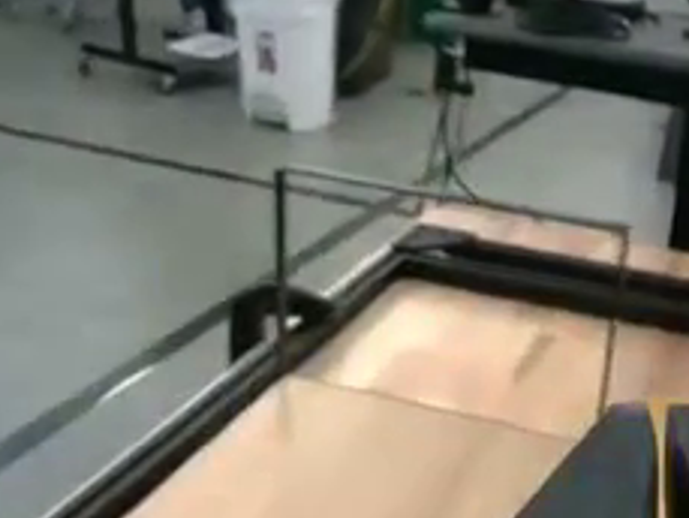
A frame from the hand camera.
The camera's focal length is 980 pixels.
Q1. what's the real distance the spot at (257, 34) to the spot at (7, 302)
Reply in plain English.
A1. Roughly 1.89 m.

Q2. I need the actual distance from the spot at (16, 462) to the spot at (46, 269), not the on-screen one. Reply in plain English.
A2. 0.97 m or so.

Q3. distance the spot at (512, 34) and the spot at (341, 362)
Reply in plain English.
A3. They're about 0.63 m apart.

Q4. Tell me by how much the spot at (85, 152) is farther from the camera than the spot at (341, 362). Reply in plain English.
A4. 3.35 m farther.

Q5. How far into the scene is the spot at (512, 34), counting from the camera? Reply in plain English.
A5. Roughly 1.21 m from the viewpoint.

